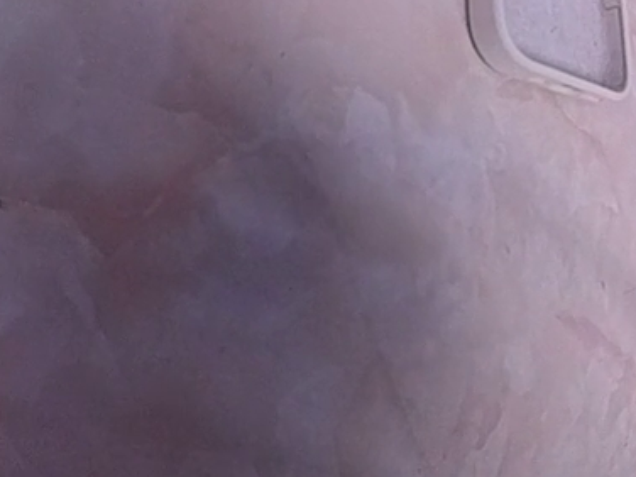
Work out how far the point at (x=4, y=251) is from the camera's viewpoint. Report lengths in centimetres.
9.0 cm
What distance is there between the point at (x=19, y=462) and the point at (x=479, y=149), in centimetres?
13.1 cm
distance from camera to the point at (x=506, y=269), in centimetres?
16.0 cm
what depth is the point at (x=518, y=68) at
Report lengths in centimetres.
15.4 cm
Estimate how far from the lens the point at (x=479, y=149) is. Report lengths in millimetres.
155 mm
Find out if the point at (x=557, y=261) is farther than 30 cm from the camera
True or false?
false
